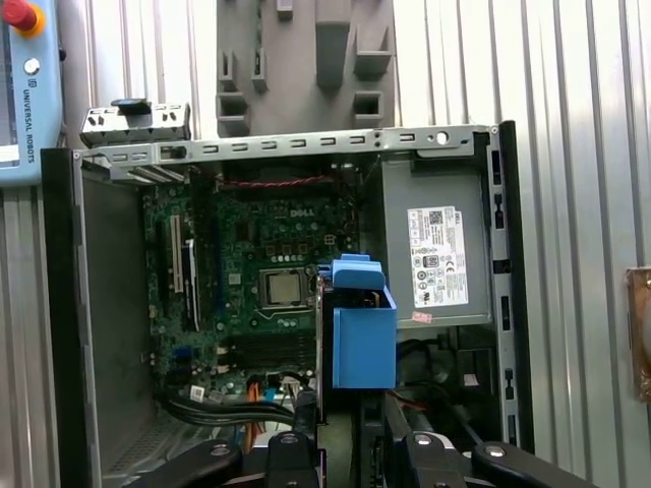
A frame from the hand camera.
Is it the spot at column 149, row 336 or the spot at column 492, row 379 that's closer to the camera?
The spot at column 492, row 379 sits closer.

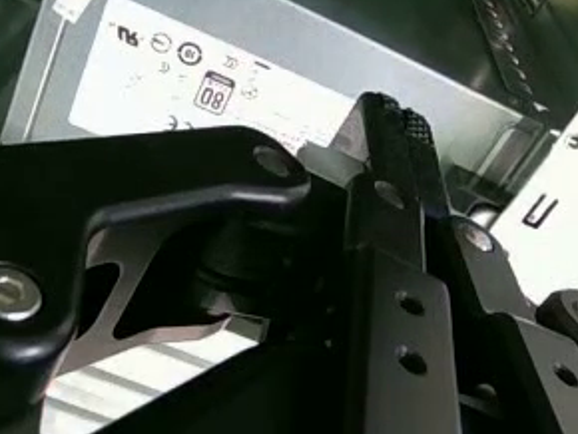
Is it the spot at column 517, row 24 or the spot at column 459, row 287 that's closer to the camera?
The spot at column 459, row 287 sits closer.

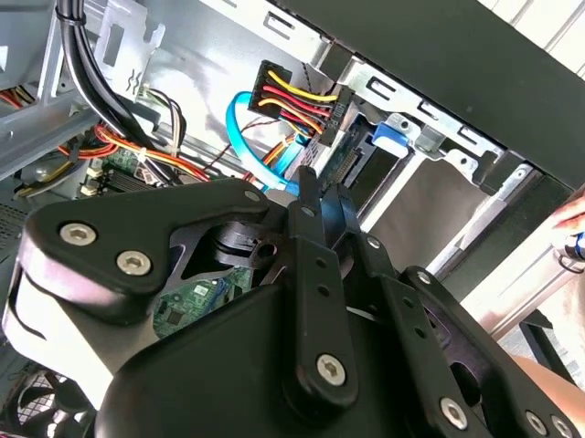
Is it the spot at column 565, row 228 or the spot at column 433, row 228 that's closer to the camera?
The spot at column 433, row 228 sits closer.

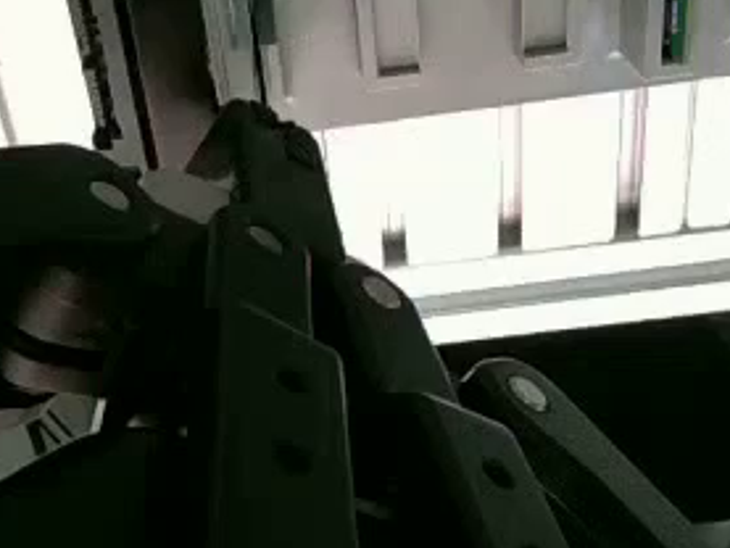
Is it the spot at column 662, row 251 or the spot at column 233, row 322 that's closer to the camera?
The spot at column 233, row 322 sits closer.

